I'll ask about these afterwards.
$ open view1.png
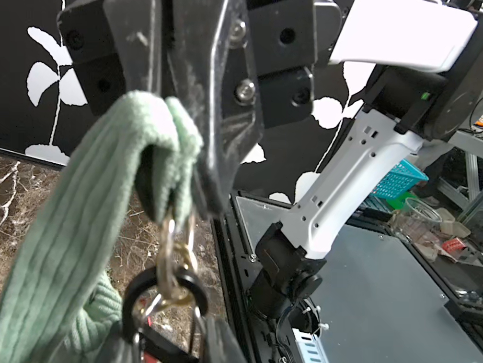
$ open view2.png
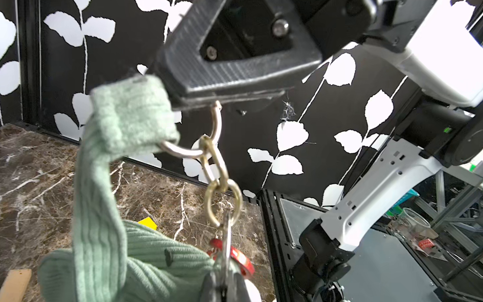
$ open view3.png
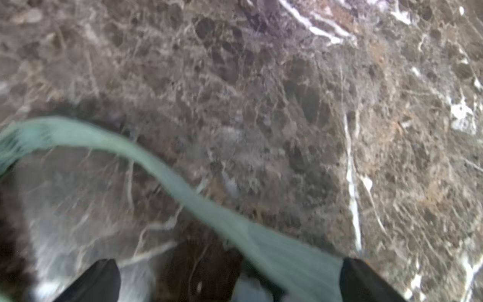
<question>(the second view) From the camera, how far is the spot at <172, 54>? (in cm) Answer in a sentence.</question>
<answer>The distance between the lens and the spot at <172, 54> is 6.7 centimeters.</answer>
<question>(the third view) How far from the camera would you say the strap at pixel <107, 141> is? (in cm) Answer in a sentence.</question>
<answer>The strap at pixel <107, 141> has a depth from the camera of 11.9 centimeters.</answer>
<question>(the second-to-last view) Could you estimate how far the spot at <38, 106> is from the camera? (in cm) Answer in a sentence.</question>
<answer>The distance between the lens and the spot at <38, 106> is 59.1 centimeters.</answer>
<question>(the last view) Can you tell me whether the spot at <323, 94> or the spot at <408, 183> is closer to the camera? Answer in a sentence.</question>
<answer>From the camera's viewpoint, the closer of the spot at <323, 94> and the spot at <408, 183> is the spot at <323, 94>.</answer>
